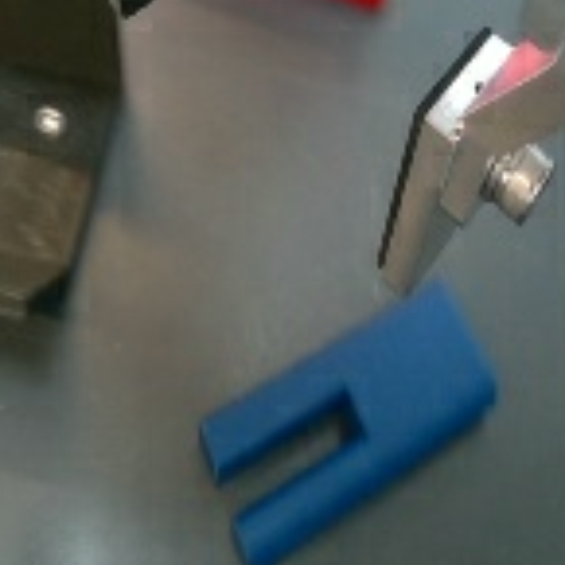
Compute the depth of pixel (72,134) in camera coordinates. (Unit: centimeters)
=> 24.4 cm
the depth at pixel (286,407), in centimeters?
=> 20.8 cm
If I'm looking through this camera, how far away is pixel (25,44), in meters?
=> 0.245 m
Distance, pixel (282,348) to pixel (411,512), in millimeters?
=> 61 mm
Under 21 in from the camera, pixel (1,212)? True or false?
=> True
